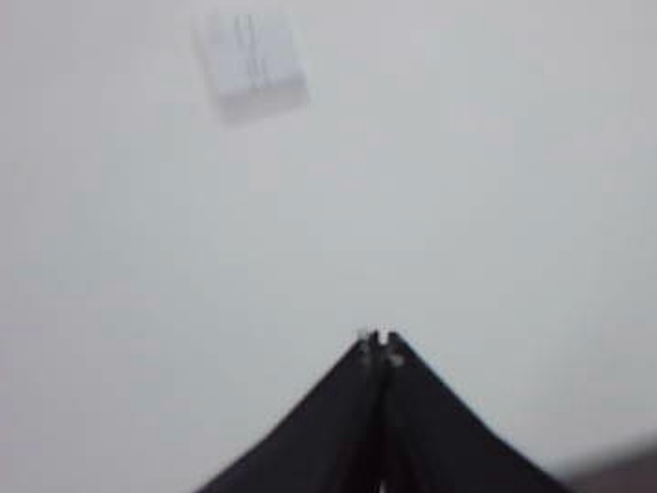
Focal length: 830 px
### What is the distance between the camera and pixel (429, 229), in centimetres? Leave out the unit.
84.9

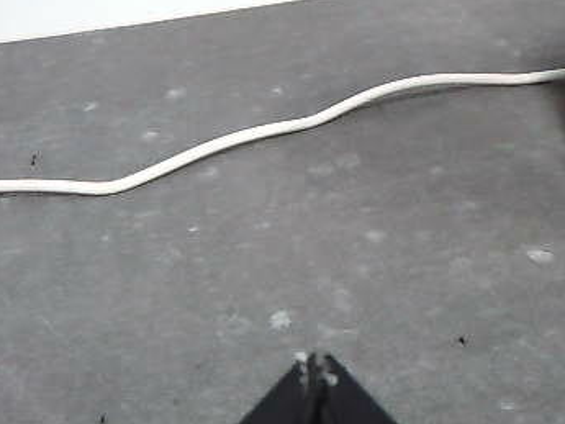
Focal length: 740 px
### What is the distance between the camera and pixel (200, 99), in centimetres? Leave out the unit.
54.6

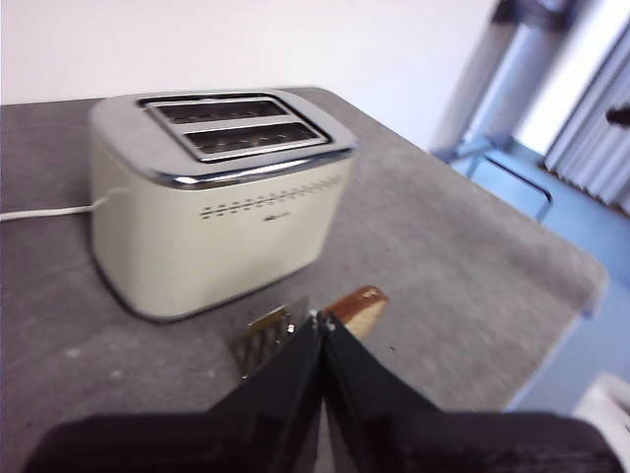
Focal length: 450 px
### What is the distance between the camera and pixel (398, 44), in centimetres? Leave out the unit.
132.9

